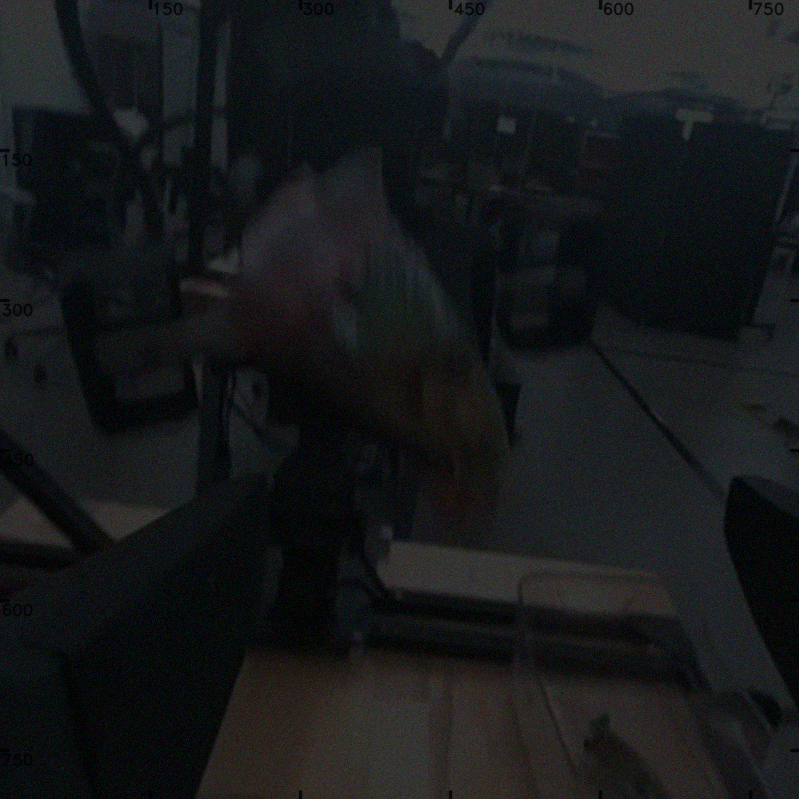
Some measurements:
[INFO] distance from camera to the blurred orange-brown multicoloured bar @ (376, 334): 205 mm.
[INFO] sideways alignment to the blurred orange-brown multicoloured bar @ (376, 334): Left 29 mm.
